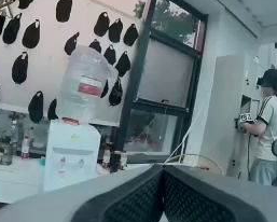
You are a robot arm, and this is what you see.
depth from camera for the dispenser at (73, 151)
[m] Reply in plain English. The dispenser at (73, 151) is at a depth of 0.96 m.
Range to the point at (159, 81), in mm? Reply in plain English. The z-distance from the camera to the point at (159, 81) is 1903 mm.
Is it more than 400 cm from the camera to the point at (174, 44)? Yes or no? No.
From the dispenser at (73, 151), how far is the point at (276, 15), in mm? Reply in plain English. The vector from the dispenser at (73, 151) to the point at (276, 15) has a length of 3370 mm.
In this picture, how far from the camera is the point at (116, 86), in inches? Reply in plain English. The point at (116, 86) sits 67 in from the camera.
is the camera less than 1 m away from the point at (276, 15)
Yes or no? No.
